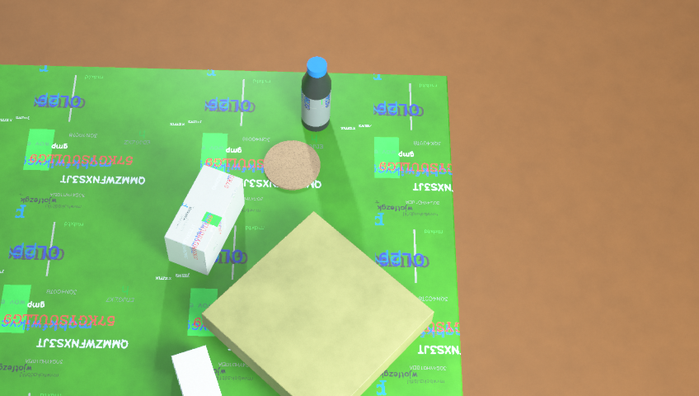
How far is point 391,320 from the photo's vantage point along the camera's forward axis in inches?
65.93

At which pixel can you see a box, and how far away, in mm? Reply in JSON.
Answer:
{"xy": [204, 219], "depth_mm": 1704}

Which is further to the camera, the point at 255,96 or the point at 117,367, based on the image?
the point at 255,96

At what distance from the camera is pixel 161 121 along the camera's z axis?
187.7 cm

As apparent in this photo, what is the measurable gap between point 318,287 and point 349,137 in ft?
0.962

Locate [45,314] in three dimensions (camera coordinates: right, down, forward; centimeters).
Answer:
(-44.1, 16.9, 170.2)

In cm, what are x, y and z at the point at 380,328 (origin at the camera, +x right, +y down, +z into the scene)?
(4.4, 18.6, 166.8)

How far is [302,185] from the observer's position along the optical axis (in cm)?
182.4

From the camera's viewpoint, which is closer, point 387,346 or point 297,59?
point 387,346

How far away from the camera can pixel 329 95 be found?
1.812 m

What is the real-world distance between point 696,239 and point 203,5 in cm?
137.9

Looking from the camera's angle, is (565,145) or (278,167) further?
(565,145)

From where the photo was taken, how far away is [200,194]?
1.725 metres

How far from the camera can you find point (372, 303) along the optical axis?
1.687 metres

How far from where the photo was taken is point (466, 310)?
104.72 inches

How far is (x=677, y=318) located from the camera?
2.671m

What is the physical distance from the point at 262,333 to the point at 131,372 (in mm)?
195

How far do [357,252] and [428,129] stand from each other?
0.275 meters
